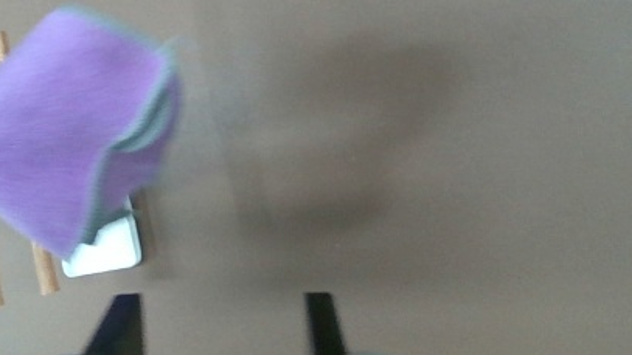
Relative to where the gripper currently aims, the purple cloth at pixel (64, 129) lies 6.6 cm left and 4.0 cm up.
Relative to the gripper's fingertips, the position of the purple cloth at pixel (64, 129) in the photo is higher.
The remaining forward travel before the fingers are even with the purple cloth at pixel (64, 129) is 7.6 cm.
